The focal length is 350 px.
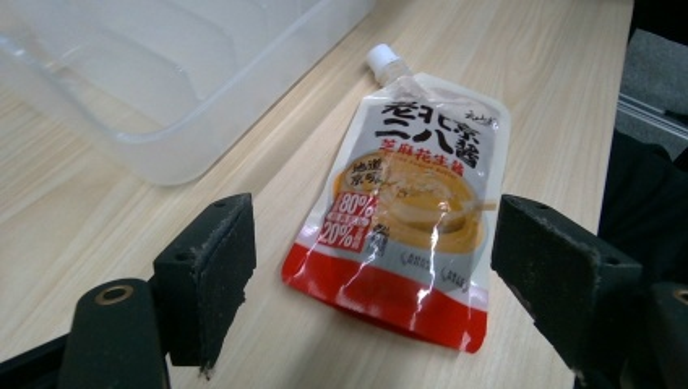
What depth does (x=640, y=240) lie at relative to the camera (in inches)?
10.33

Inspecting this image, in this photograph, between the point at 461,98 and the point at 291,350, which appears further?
the point at 461,98

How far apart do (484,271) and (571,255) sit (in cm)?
11.5

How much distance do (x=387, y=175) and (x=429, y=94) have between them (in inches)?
2.99

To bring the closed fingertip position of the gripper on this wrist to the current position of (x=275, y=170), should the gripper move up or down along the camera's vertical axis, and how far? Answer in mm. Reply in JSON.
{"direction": "up", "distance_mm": 21}

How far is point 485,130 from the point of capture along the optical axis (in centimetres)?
21.4

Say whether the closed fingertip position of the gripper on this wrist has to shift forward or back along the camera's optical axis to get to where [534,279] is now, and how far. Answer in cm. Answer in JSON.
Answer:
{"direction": "back", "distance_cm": 4.2}

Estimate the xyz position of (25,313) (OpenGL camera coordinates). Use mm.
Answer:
(-136, -51, -149)

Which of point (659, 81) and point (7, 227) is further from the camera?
point (659, 81)

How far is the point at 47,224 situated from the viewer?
0.168m

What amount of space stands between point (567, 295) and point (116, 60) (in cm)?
26.1

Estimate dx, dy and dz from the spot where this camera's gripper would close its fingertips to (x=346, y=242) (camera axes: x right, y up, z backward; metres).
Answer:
(-0.009, -0.014, -0.049)

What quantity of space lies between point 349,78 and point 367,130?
54 mm

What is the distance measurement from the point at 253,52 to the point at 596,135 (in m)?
0.235

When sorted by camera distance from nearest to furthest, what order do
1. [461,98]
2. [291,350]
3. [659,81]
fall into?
[291,350] → [461,98] → [659,81]

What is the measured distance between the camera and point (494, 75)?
25.0 cm

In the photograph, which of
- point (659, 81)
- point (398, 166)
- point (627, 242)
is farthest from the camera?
point (659, 81)

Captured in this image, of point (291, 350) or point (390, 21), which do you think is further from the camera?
point (390, 21)

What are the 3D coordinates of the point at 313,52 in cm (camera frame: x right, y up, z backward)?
(-1.9, 8.9, -21.9)

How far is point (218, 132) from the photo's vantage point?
167 mm

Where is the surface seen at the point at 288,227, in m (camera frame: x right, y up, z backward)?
(-0.028, -0.017, -0.179)

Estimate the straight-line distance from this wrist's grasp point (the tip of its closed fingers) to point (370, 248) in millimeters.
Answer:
48

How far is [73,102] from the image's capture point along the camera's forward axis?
0.117 meters

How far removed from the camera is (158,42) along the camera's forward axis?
234mm

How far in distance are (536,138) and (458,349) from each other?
14.7cm

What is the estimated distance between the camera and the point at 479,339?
0.494 feet

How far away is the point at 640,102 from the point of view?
1164 millimetres
